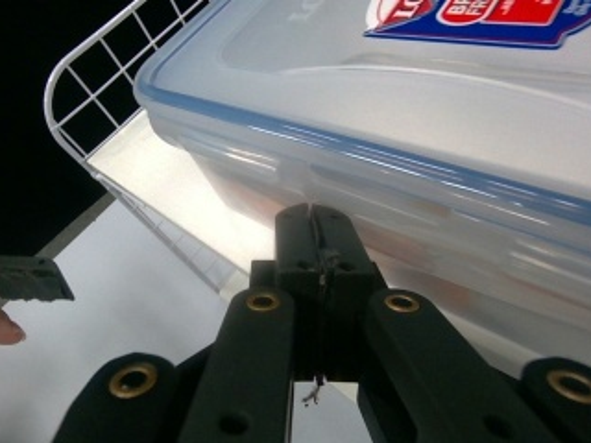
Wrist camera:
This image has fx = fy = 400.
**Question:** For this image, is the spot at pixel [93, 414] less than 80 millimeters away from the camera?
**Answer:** Yes.

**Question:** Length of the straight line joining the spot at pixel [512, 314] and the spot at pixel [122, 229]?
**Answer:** 473 millimeters.

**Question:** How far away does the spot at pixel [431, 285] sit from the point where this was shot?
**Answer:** 114 millimeters.

